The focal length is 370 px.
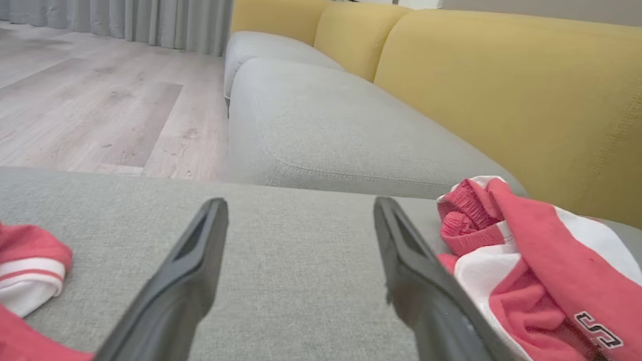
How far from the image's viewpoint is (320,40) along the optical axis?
2.561 metres

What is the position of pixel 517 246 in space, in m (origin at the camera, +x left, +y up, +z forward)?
(-0.146, -0.049, 0.284)

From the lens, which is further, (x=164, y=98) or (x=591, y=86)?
(x=164, y=98)

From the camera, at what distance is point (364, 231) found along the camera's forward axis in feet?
1.189

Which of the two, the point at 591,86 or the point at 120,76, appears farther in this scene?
the point at 120,76

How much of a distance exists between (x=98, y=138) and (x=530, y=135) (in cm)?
134.4

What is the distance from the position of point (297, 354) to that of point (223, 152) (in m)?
1.263

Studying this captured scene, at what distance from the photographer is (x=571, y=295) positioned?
0.244m

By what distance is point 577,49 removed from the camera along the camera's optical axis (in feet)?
2.552

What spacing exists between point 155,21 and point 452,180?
335.9cm

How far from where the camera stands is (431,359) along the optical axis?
0.075m

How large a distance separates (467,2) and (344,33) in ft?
2.228

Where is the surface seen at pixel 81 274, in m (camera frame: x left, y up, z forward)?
(0.155, -0.061, 0.228)

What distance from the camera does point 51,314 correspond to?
196 millimetres

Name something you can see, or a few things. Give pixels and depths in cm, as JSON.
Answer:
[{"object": "garment", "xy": [540, 269], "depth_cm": 26.3}, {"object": "yellow backrest", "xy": [540, 88], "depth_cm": 83.4}]

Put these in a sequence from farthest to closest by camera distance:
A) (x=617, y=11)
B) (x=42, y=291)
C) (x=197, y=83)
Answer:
(x=197, y=83)
(x=617, y=11)
(x=42, y=291)

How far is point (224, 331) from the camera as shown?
216mm

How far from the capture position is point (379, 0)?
2.508 metres
